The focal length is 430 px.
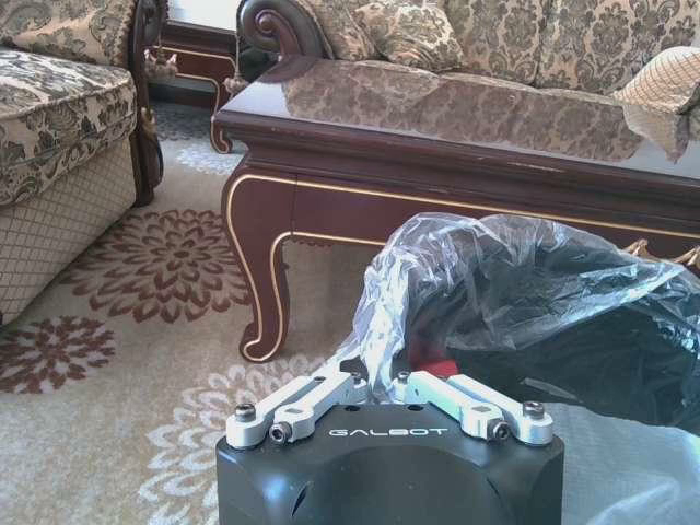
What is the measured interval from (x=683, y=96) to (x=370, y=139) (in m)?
1.86

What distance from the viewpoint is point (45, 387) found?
2.471 ft

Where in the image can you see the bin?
[548, 317]

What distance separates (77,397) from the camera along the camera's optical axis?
29.34 inches

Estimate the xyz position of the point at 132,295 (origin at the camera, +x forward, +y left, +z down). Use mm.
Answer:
(996, 507, 65)

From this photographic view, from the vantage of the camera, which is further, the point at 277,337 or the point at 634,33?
the point at 634,33

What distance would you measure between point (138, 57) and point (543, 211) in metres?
1.06

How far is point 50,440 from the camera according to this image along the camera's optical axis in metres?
0.67

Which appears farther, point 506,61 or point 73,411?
point 506,61

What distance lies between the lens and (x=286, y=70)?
966 mm

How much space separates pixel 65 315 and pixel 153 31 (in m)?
0.84

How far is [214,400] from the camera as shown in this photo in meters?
0.78

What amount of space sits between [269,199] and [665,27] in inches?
93.42

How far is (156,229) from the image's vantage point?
126.3 cm

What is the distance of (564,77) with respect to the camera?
7.002 ft

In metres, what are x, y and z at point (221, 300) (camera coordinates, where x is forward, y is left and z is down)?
(1.033, 0.311, 0.077)

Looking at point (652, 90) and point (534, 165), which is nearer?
point (534, 165)

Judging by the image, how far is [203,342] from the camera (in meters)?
0.90
